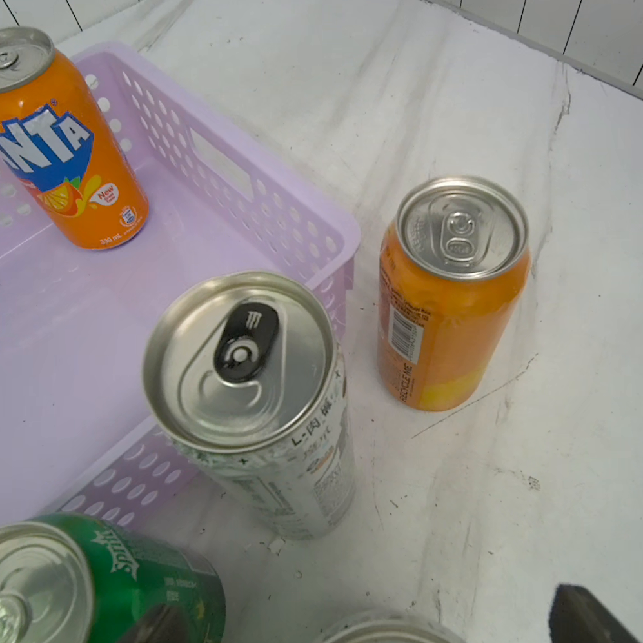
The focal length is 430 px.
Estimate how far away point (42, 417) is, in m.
0.258
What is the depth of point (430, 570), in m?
0.219
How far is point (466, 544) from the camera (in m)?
0.223
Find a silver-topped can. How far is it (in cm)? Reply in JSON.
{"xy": [242, 371], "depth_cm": 11.1}
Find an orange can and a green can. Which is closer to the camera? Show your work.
Orange can: at (27, 100), depth ≈ 22.9 cm
Green can: at (40, 594), depth ≈ 12.1 cm
Compare the depths: 12.1 < 22.9
Answer: green can
